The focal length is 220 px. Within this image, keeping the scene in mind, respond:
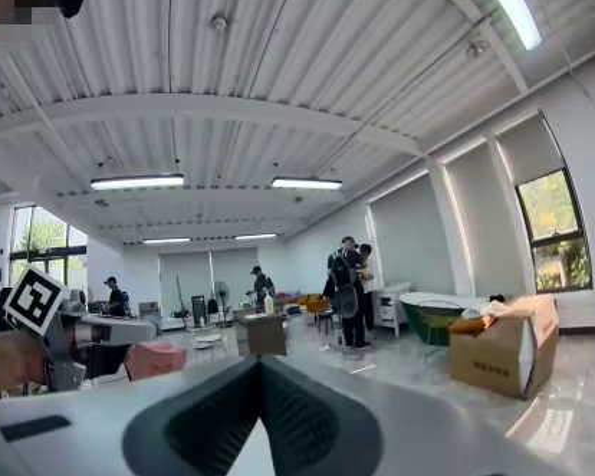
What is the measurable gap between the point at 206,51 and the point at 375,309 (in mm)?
4197

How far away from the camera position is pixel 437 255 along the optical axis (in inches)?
129.23

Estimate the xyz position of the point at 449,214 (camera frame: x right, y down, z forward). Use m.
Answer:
(2.316, -0.365, 3.044)

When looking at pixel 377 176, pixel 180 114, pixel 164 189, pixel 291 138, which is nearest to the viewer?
pixel 180 114

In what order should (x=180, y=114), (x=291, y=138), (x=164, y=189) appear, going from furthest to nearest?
(x=164, y=189)
(x=291, y=138)
(x=180, y=114)

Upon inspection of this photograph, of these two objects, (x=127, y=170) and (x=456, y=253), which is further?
(x=456, y=253)

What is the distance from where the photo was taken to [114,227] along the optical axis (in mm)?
3902

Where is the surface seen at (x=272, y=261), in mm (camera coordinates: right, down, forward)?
(-634, 588, 5468)

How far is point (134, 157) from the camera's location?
221.9 centimetres

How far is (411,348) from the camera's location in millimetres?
2635

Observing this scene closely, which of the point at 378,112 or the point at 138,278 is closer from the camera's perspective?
the point at 378,112

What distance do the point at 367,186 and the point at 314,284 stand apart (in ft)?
9.459

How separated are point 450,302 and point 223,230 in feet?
14.852

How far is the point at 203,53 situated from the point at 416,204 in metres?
3.705

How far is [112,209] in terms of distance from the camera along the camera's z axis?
10.481 ft

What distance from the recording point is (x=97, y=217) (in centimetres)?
326.6

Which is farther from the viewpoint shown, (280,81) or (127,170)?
(127,170)

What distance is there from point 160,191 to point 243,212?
1968 mm

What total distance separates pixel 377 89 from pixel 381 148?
4.129 ft

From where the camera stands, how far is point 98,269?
3908 millimetres

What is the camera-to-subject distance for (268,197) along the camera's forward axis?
402.1 cm

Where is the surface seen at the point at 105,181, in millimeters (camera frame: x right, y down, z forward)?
(-2261, -716, 1968)

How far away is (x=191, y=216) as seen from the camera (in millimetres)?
4427
